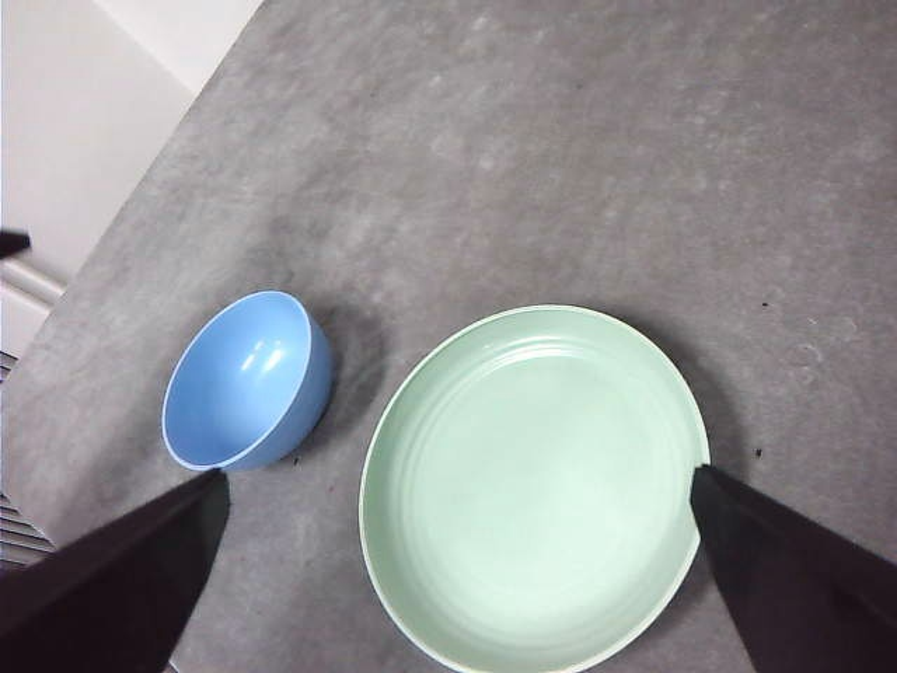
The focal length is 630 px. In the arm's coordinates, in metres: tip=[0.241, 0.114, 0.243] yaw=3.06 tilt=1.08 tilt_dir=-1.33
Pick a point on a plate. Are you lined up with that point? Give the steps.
Plate: at (533, 484)
Going straight down, the gripper lands at: (717, 657)
Error right in the picture ~ -0.076 m
Error up in the picture ~ 0.090 m
Picture right, in the arm's axes = (cos(yaw), sin(yaw)) = (cos(3.06), sin(3.06)) = (-0.997, 0.082)
Picture up, in the arm's axes = (-sin(yaw), cos(yaw)) = (-0.082, -0.997)
Move = error right * picture right + error up * picture up = -0.076 * (-0.997, 0.082) + 0.090 * (-0.082, -0.997) = (0.068, -0.096) m
Target = tip + move = (0.241, 0.114) + (0.068, -0.096) = (0.309, 0.018) m
Distance to move = sqrt(0.068**2 + (-0.096)**2) = 0.118 m
Lined up (within 0.02 m)? 0.118 >= 0.02, so no
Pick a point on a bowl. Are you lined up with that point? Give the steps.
Bowl: at (245, 383)
Going straight down, the gripper lands at: (717, 657)
Error right in the picture ~ -0.307 m
Error up in the picture ~ 0.213 m
Picture right, in the arm's axes = (cos(yaw), sin(yaw)) = (cos(3.06), sin(3.06)) = (-0.997, 0.082)
Picture up, in the arm's axes = (-sin(yaw), cos(yaw)) = (-0.082, -0.997)
Move = error right * picture right + error up * picture up = -0.307 * (-0.997, 0.082) + 0.213 * (-0.082, -0.997) = (0.289, -0.238) m
Target = tip + move = (0.241, 0.114) + (0.289, -0.238) = (0.530, -0.124) m
Distance to move = sqrt(0.289**2 + (-0.238)**2) = 0.374 m
Lined up (within 0.02 m)? 0.374 >= 0.02, so no
